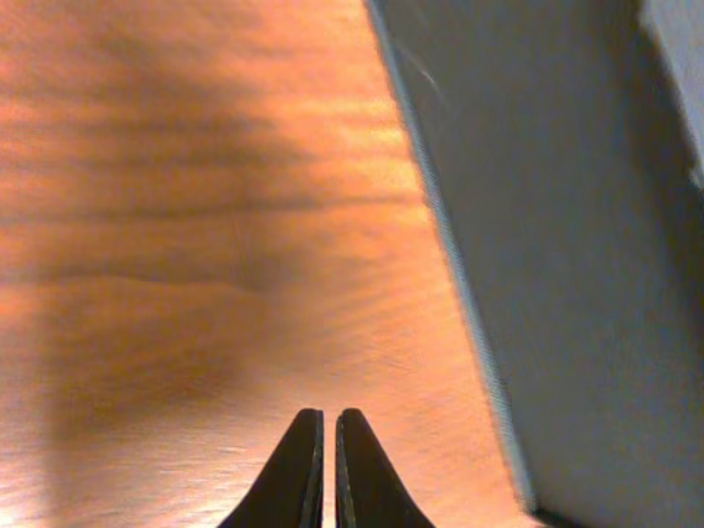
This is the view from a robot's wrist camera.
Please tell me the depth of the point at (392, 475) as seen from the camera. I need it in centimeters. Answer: Estimated at 6.7 centimeters.
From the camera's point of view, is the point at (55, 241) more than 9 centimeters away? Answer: Yes.
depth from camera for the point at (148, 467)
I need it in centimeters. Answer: Somewhere near 12.0 centimeters.
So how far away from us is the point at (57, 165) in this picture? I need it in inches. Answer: Depth: 4.8 inches.
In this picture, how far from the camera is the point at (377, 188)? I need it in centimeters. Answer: The depth is 15.6 centimeters.
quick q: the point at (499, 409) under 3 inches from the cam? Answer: No.
